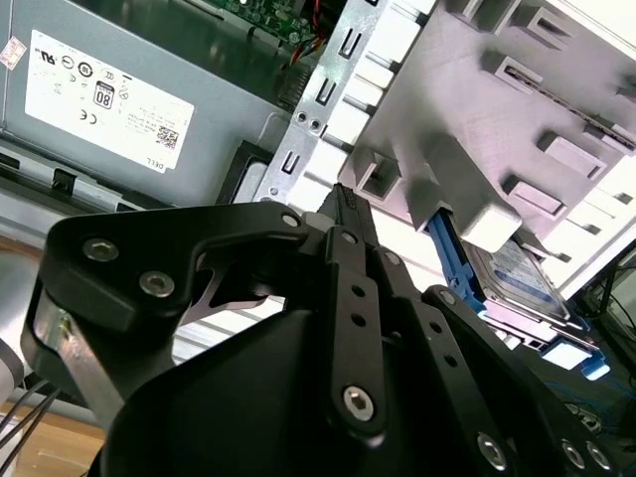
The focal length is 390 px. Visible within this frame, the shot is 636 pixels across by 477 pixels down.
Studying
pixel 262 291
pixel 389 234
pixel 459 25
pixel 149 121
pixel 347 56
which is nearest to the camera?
pixel 262 291

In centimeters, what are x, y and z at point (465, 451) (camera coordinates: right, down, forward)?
(2.4, 3.5, 6.3)

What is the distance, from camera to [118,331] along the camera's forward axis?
0.232 ft

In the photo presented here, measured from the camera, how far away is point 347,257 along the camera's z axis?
0.11 metres

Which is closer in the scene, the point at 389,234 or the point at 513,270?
the point at 513,270

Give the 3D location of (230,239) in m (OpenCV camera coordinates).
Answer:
(-0.021, 0.001, 0.096)

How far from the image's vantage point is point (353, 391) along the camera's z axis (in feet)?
0.21

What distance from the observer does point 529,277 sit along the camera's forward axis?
0.31 meters

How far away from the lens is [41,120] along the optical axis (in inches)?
7.80

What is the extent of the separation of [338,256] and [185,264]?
4.1 centimetres

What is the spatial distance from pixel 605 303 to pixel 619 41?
1.03 metres

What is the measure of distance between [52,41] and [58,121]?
0.125 feet

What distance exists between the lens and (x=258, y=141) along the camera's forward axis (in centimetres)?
19.9

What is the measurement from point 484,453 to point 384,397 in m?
0.02

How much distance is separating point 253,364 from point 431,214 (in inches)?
11.82

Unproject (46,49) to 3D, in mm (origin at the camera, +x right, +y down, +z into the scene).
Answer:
(-126, -87, 181)

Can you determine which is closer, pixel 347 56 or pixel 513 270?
pixel 347 56

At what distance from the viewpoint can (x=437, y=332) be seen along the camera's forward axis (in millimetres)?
95

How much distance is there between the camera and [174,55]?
18.1 cm

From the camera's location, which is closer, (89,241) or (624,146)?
(89,241)

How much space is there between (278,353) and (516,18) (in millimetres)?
327

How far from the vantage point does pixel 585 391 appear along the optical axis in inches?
68.50

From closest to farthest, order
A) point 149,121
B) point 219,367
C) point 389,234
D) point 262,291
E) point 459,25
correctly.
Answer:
1. point 219,367
2. point 262,291
3. point 149,121
4. point 459,25
5. point 389,234
